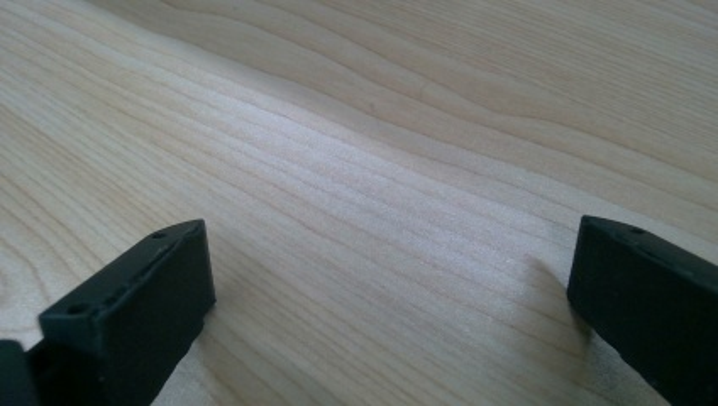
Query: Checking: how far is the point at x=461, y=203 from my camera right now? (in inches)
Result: The point at x=461, y=203 sits about 4.3 inches away.
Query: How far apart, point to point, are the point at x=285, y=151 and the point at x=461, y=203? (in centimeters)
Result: roughly 5.8 centimeters
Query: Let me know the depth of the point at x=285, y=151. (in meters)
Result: I'd estimate 0.119 meters.
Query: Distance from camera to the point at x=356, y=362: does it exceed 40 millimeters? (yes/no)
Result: Yes.
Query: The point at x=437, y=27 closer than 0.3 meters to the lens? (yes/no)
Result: Yes.
